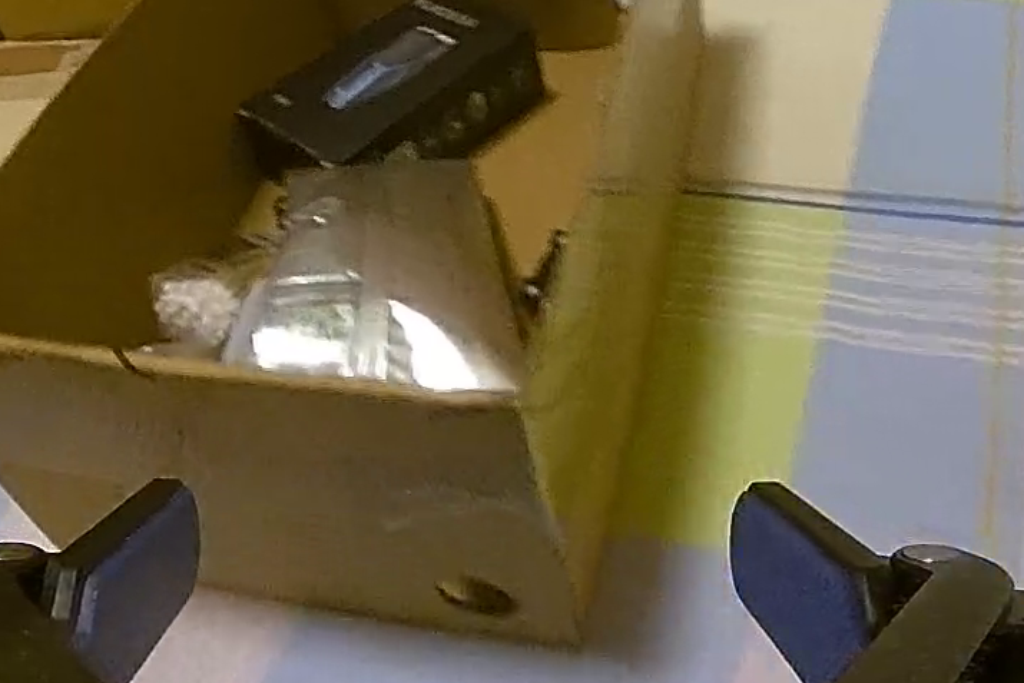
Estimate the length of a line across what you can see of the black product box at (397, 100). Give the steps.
True span: about 14.2 cm
Endpoints: (268, 174), (529, 27)
Span in pixels = sqrt((529 - 268)^2 + (174 - 27)^2) = 300 px
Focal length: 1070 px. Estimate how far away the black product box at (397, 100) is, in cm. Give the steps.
Depth = focal length * true span / span in pixels = 1070 * 14.2 / 300 = 50.6 cm
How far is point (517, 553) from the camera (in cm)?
28.1
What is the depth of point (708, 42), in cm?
54.4
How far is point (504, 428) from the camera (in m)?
0.241
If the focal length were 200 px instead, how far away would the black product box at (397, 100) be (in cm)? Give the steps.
Depth = focal length * true span / span in pixels = 200 * 14.2 / 300 = 9.5 cm
